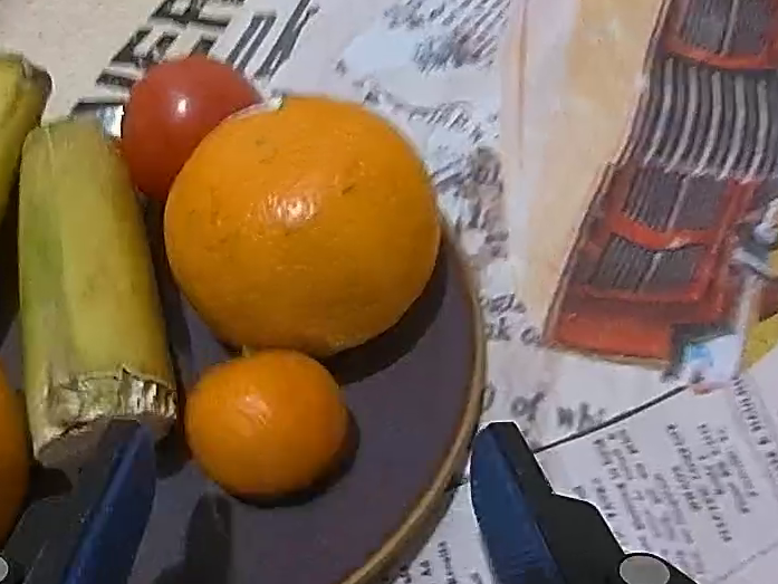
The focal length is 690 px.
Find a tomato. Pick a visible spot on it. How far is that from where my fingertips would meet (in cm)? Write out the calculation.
Where the fingertips would meet: at (314, 460), depth ≈ 12.9 cm
Tomato: at (175, 107), depth ≈ 19.0 cm
Forward = object depth - fingertip depth = 19.0 - 12.9 = 6.1 cm
Right of the fingertips ≈ -3.9 cm
Down from the fingertips ≈ -8.3 cm
Distance = √(forward² + right² + down²) = √(6.1² + (-3.9)² + (-8.3)²) = 11.0 cm
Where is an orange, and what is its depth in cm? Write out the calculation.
Pixel: (300, 213)
Opposite edges: (172, 270), (431, 186)
Size in pixels = √((431 - 172)² + (270 - 186)²) = 272 px
Actual size ≈ 6.3 cm
Depth = focal length × actual size / size in pixels = 690 × 6.3 / 272 = 16.0 cm
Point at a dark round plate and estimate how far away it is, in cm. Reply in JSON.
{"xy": [226, 576], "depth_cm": 13.0}
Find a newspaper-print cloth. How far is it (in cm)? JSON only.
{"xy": [777, 324], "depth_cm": 15.6}
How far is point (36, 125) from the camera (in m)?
0.213
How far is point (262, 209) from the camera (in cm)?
14.8
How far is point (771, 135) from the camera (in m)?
0.199
